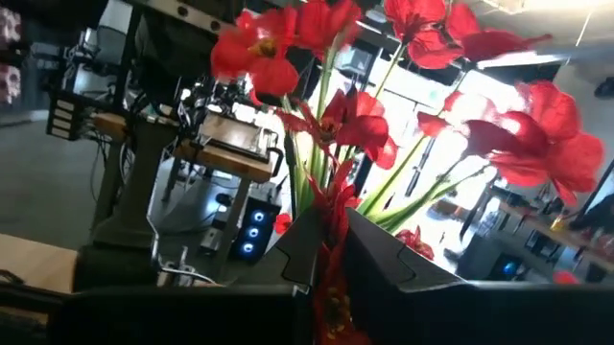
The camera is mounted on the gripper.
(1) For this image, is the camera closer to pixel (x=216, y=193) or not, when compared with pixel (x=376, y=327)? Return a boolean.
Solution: False
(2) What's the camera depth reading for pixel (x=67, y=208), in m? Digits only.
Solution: 1.99
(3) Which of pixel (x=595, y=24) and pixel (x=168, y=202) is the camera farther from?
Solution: pixel (x=595, y=24)
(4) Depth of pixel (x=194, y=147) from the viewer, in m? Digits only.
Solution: 1.33
